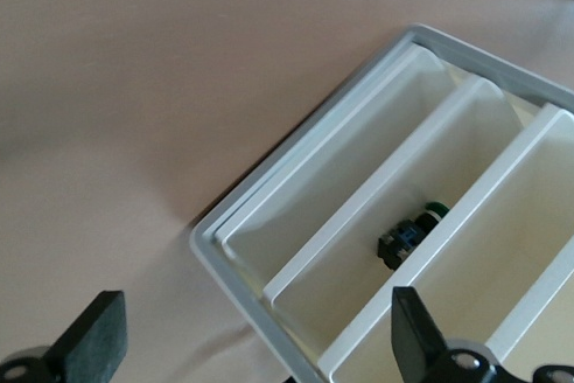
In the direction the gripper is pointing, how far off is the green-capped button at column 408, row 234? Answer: Roughly 26.7 cm.
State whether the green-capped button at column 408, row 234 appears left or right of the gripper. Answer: Pretty sure it's right.
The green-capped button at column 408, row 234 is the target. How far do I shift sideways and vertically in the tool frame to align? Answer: The gripper should go 12.5 cm right and 6.4 cm down.
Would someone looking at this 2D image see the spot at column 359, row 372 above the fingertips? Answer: No.
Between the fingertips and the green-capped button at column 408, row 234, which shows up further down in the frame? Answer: In the frame, the fingertips appear further down.
